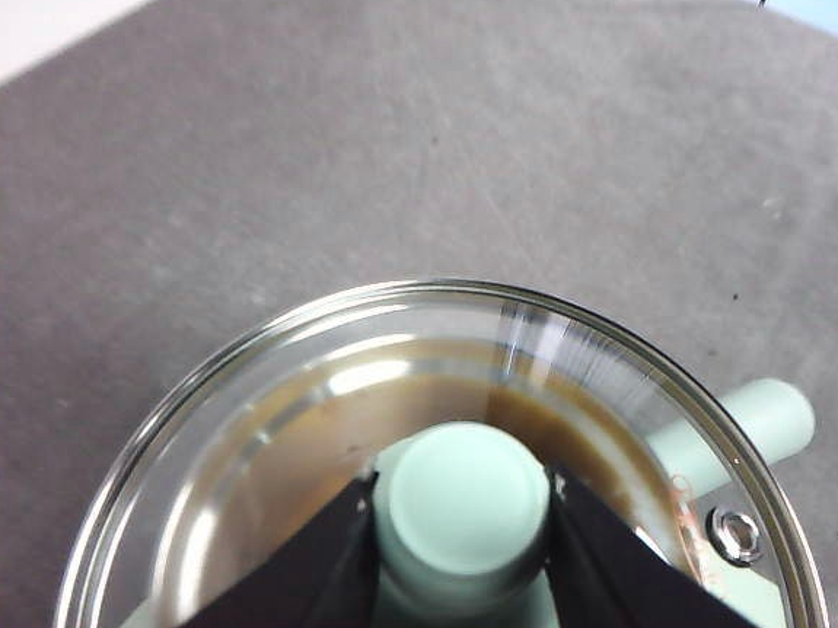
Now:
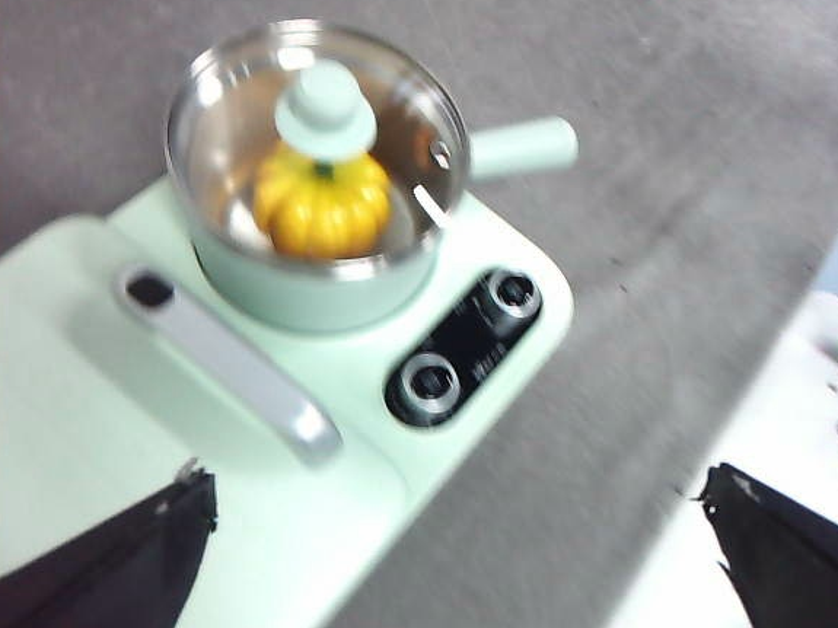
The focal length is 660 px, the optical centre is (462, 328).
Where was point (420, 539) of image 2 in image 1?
out of view
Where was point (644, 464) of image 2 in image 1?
out of view
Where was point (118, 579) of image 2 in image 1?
on the gripper
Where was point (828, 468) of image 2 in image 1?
out of view
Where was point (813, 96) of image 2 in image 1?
out of view
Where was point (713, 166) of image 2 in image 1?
out of view
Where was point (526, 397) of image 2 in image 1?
out of view
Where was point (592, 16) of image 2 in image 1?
[695, 184]
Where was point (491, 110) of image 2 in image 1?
hidden
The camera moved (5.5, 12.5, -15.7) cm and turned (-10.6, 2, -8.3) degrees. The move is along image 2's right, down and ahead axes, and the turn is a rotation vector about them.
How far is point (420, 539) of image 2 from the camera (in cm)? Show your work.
In image 1: out of view, so can't triangulate
Estimated depth: about 42.6 cm
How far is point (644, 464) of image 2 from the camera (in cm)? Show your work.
In image 1: out of view, so can't triangulate
Estimated depth: about 47.8 cm
